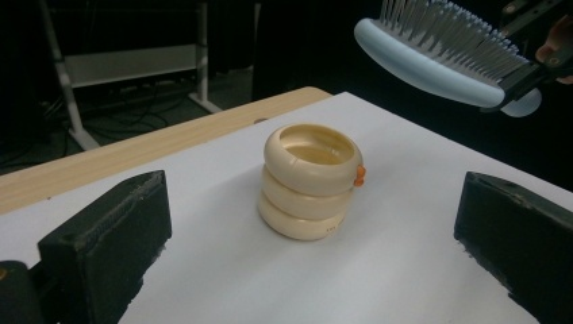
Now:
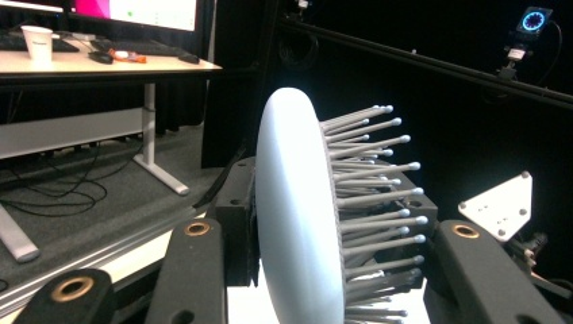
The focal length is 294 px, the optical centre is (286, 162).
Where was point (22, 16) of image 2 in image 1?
out of view
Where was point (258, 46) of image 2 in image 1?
out of view
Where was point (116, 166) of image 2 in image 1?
[174, 103]
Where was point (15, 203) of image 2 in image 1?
[95, 128]
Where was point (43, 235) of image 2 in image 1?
hidden
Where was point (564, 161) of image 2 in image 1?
out of view
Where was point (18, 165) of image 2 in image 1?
[93, 99]
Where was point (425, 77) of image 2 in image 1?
out of view
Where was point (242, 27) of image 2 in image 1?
out of view
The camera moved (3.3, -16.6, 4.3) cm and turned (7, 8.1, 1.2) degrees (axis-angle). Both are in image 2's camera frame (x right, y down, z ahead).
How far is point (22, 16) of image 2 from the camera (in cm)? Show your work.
Same point in image 1: out of view, so can't triangulate
Depth ≈ 125.5 cm
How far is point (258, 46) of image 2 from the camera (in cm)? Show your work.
Same point in image 1: out of view, so can't triangulate
Depth ≈ 143.0 cm
